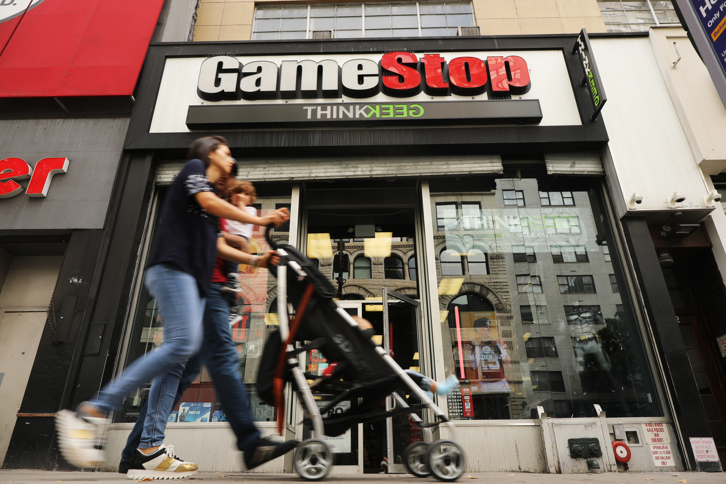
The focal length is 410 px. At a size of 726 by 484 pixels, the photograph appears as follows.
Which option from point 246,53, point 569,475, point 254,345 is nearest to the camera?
point 569,475

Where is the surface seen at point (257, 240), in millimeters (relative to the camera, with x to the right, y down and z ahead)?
(-1745, -22, 6734)

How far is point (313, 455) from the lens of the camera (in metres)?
2.75

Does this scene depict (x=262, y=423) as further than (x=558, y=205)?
No

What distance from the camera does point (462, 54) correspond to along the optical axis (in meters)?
7.67

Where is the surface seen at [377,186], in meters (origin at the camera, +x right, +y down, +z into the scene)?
(0.25, -0.99, 7.31)

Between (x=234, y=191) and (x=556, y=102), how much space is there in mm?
6498

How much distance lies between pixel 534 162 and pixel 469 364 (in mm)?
3677

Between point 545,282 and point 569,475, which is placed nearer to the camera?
point 569,475

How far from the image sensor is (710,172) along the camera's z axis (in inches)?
259

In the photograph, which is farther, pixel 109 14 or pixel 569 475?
pixel 109 14

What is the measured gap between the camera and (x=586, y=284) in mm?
6379

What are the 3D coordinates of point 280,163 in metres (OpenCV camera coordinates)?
(-1.44, -1.36, 7.07)

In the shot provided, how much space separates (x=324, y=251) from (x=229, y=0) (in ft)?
21.7

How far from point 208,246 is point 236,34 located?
8.19 meters

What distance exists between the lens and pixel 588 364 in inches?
231

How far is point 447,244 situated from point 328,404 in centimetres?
447

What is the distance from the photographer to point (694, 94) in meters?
6.94

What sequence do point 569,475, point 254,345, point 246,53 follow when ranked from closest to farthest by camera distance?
point 569,475 → point 254,345 → point 246,53

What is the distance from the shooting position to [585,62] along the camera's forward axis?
280 inches

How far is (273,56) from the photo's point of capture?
7.75m

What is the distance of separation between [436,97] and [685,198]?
13.9ft

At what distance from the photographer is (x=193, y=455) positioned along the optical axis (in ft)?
17.4
